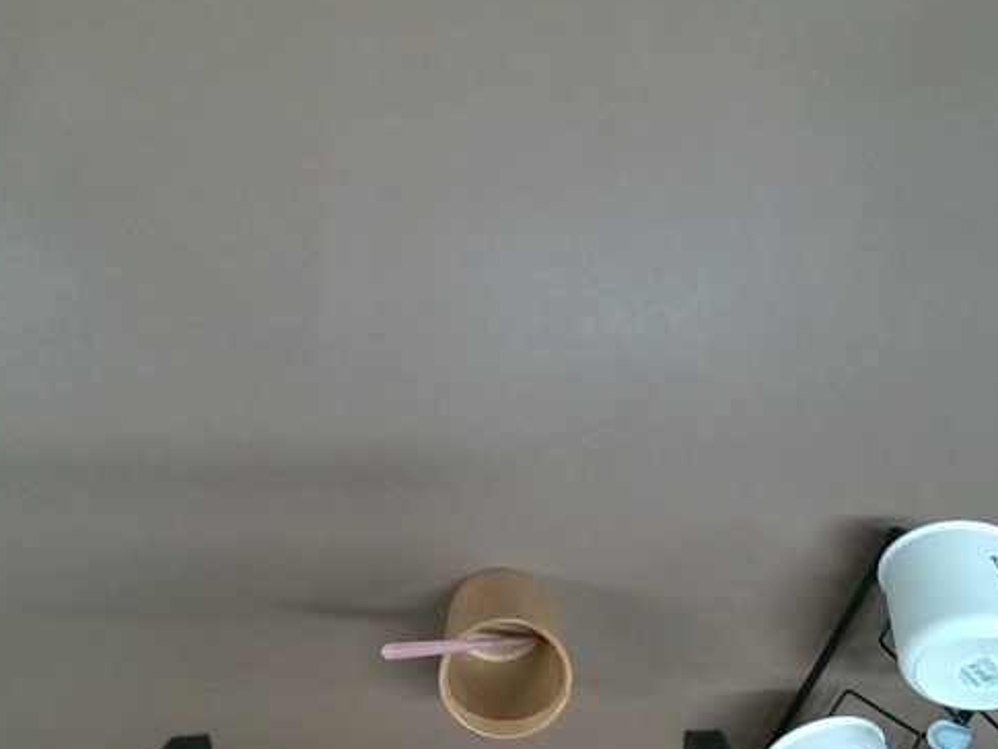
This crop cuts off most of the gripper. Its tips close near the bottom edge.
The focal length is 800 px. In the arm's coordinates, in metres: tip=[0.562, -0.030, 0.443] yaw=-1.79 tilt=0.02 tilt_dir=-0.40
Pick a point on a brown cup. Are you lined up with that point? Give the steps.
Brown cup: pixel (511, 694)
Spot straight below the gripper: (482, 474)
Gap right in the image ≈ 0.018 m
Gap up in the image ≈ -0.145 m
Image right, in the arm's axes = (cos(yaw), sin(yaw)) = (cos(-1.79), sin(-1.79)) = (-0.217, -0.976)
Image up, in the arm's axes = (-sin(yaw), cos(yaw)) = (0.976, -0.217)
Move = gap right × image right + gap up × image up = 0.018 × (-0.217, -0.976) + (-0.145) × (0.976, -0.217) = (-0.145, 0.014) m
Target = tip + move = (0.562, -0.030) + (-0.145, 0.014) = (0.417, -0.016) m
Distance to move = √((-0.145)² + 0.014²) = 0.146 m
Lined up (within 0.02 m)? 0.146 ≥ 0.02, so no
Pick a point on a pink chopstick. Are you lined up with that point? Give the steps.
Pink chopstick: pixel (492, 643)
Spot straight below the gripper: (482, 474)
Gap right in the image ≈ 0.006 m
Gap up in the image ≈ -0.101 m
Image right, in the arm's axes = (cos(yaw), sin(yaw)) = (cos(-1.79), sin(-1.79)) = (-0.217, -0.976)
Image up, in the arm's axes = (-sin(yaw), cos(yaw)) = (0.976, -0.217)
Move = gap right × image right + gap up × image up = 0.006 × (-0.217, -0.976) + (-0.101) × (0.976, -0.217) = (-0.100, 0.016) m
Target = tip + move = (0.562, -0.030) + (-0.100, 0.016) = (0.462, -0.014) m
Distance to move = √((-0.100)² + 0.016²) = 0.101 m
Lined up (within 0.02 m)? 0.101 ≥ 0.02, so no
